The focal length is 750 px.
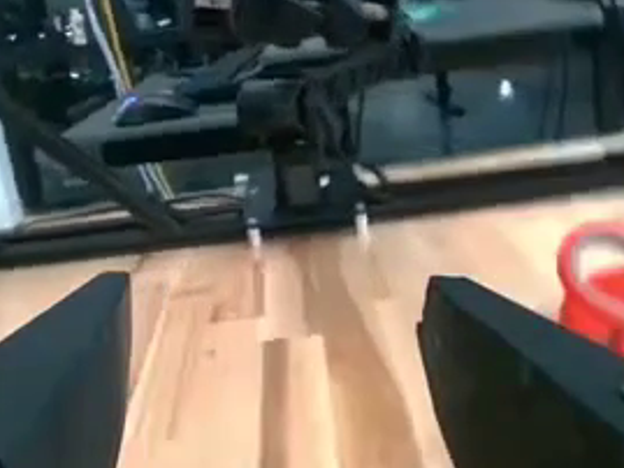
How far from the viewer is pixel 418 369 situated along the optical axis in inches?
20.03

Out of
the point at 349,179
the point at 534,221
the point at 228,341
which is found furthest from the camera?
the point at 349,179

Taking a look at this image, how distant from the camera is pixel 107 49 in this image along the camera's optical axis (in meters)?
3.219

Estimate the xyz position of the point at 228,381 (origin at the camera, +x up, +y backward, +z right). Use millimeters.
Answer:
(-99, -518, -58)

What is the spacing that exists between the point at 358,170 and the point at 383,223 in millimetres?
82

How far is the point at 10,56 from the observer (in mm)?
3325

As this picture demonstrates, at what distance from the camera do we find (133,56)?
3.260 meters

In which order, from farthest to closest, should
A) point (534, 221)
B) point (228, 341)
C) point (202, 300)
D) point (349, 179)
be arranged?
1. point (349, 179)
2. point (534, 221)
3. point (202, 300)
4. point (228, 341)

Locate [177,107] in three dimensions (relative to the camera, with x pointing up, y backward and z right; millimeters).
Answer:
(191, -1116, -204)

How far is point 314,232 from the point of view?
2.512ft

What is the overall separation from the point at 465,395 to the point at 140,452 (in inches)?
15.38

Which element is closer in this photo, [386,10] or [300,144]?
[386,10]

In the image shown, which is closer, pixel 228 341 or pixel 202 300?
pixel 228 341

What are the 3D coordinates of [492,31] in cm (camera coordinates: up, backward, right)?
(27.7, -104.5, 24.3)

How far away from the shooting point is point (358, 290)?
2.055ft

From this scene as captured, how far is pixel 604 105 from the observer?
3426 mm

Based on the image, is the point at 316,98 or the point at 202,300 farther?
the point at 316,98

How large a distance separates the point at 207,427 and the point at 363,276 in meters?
0.231

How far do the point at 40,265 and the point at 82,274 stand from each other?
0.212 feet

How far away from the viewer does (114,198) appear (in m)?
0.755

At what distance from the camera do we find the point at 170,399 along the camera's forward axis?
50.2cm

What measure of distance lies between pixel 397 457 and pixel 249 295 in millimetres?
249

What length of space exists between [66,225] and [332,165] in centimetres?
30.3
